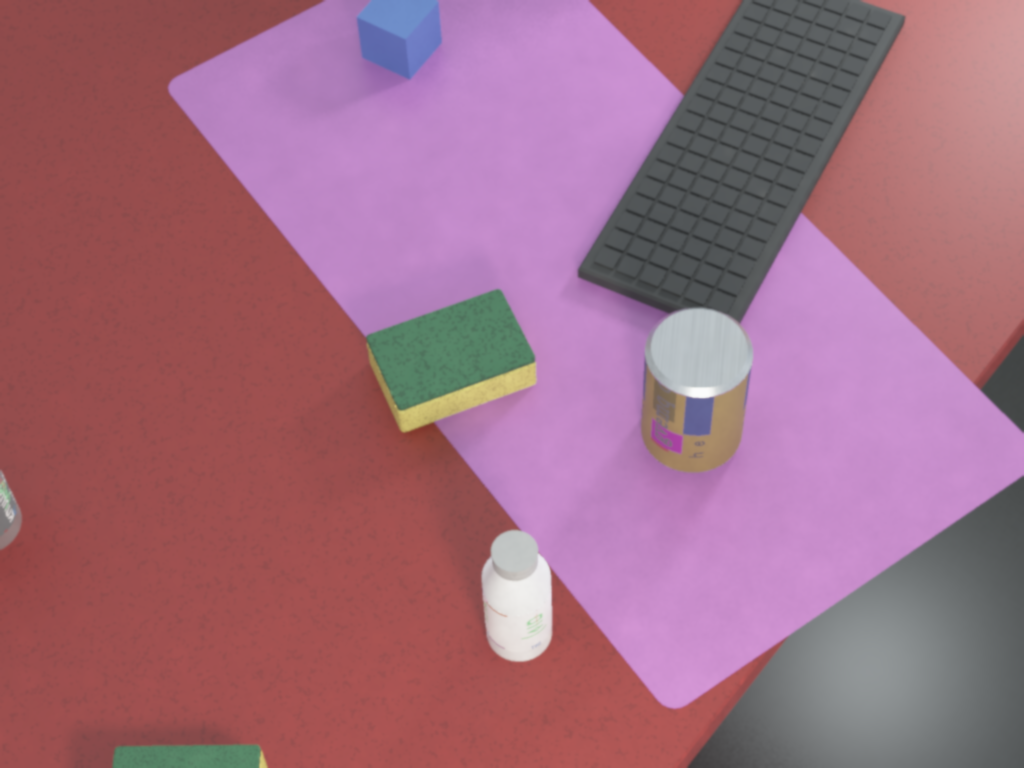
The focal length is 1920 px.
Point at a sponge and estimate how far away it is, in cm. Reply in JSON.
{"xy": [451, 359], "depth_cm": 140.3}
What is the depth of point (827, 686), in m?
2.151
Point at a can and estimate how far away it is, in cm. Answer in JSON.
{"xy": [695, 389], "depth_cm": 129.6}
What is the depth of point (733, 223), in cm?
148.8
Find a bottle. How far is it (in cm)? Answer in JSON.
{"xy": [517, 597], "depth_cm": 123.7}
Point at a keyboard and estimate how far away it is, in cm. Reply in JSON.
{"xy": [741, 155], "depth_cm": 152.4}
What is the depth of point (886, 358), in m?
1.436
